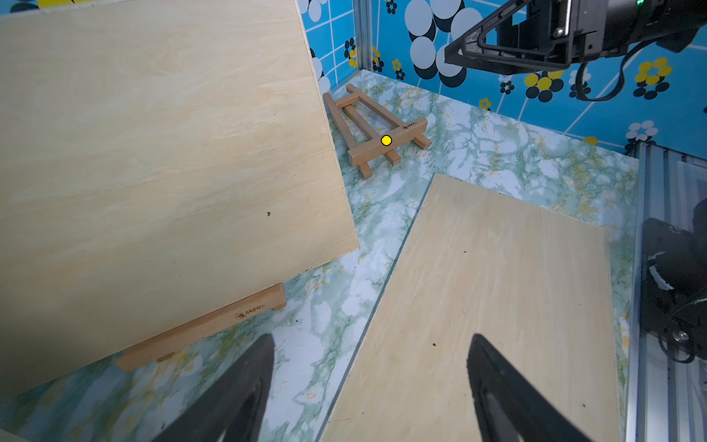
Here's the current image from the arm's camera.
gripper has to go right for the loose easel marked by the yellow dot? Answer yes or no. Yes
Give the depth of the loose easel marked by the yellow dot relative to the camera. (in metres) 0.504
